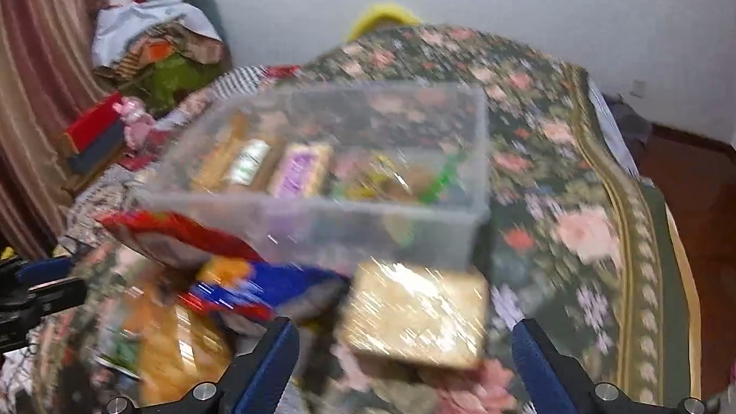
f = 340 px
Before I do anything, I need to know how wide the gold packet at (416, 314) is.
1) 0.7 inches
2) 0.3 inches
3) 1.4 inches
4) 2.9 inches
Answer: 4
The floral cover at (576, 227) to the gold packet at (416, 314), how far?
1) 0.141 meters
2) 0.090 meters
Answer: 1
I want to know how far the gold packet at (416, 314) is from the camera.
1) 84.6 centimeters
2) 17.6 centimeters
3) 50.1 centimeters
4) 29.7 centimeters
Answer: 2
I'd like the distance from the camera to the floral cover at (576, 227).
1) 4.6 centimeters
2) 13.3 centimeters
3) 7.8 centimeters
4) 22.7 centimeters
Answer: 4
